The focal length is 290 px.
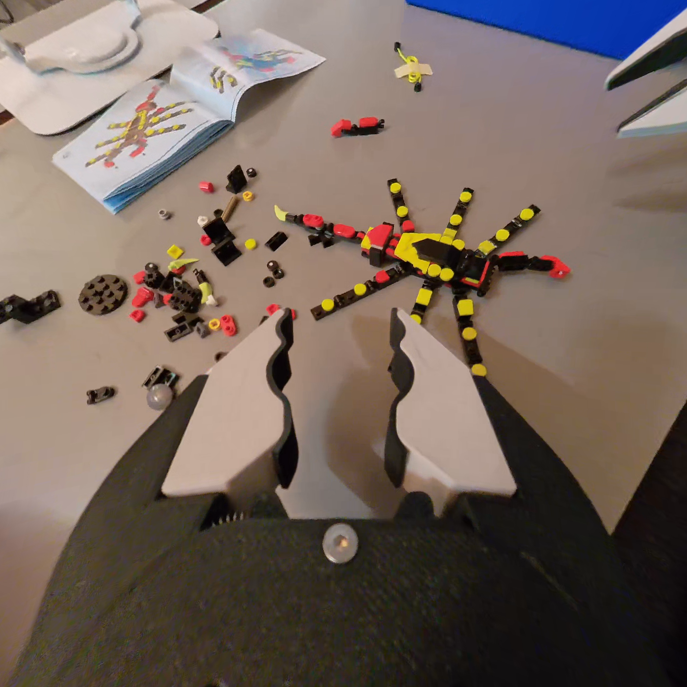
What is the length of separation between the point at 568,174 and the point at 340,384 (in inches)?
9.59

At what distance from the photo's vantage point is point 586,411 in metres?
0.17

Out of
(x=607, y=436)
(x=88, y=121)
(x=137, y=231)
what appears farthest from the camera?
(x=88, y=121)

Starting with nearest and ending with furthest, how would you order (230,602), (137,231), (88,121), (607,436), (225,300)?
(230,602), (607,436), (225,300), (137,231), (88,121)

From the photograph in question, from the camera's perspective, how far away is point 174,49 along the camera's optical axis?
12.48 inches

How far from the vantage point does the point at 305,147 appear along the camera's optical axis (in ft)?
0.85

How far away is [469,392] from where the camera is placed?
86 millimetres

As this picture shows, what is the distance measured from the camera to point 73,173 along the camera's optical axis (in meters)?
0.26

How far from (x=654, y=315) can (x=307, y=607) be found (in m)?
0.25

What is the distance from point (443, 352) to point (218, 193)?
236 millimetres

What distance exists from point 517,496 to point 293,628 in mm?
48

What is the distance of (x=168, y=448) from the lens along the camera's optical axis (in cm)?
7.1

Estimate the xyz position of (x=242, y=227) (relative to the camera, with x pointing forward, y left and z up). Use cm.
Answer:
(23.1, 7.9, 9.1)

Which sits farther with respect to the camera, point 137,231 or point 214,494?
point 137,231

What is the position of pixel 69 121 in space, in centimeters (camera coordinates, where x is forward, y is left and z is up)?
(28.4, 26.2, 21.3)

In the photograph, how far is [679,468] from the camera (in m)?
0.15

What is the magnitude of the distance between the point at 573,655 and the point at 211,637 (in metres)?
0.05

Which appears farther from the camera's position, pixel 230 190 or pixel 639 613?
pixel 230 190

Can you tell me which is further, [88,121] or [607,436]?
[88,121]

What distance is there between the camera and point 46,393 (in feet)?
0.63

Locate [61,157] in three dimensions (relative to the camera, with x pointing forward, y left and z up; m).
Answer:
(0.267, 0.253, 0.167)

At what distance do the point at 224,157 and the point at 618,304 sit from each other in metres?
0.32

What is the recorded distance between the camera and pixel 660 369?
174 mm
